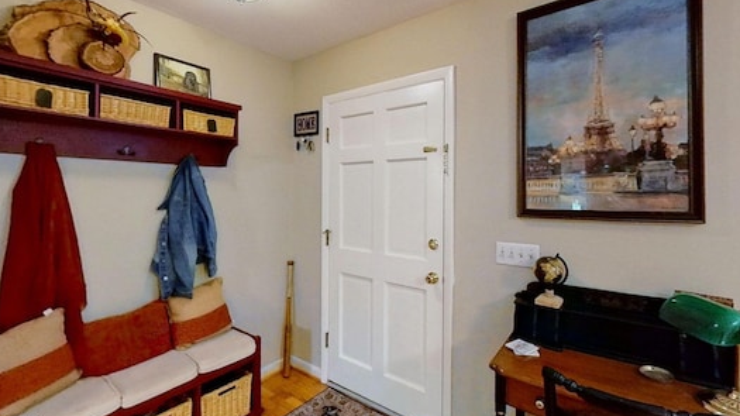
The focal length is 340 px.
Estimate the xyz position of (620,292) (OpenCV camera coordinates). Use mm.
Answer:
(1100, 366, 1449)

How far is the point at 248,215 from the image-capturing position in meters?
2.58

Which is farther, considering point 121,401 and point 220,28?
point 220,28

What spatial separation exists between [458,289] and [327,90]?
1.70 metres

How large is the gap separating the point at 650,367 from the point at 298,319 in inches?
89.3

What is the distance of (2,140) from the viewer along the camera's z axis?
1566 millimetres

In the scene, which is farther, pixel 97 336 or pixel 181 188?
pixel 181 188

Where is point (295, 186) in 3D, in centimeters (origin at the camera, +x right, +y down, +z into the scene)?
(-60, -18, 278)

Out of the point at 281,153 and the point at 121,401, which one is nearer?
the point at 121,401

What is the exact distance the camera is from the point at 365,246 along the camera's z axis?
2345 millimetres

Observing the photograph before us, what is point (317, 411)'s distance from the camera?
2.28 metres

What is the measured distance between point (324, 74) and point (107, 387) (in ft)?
7.32

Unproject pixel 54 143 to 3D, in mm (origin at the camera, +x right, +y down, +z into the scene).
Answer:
(-1547, -325, 1710)

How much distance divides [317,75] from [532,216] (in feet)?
6.18

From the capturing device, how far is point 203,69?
7.42 ft

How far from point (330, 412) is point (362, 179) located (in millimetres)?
1530

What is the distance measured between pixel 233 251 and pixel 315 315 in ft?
2.57

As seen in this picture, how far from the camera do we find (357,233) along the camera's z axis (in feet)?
7.85

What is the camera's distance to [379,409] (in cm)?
229

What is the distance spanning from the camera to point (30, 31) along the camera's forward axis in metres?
1.55

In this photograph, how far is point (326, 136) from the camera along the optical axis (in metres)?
2.52

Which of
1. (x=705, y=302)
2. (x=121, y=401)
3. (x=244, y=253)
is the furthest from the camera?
(x=244, y=253)

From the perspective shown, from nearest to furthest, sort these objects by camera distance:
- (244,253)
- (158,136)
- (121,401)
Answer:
(121,401)
(158,136)
(244,253)
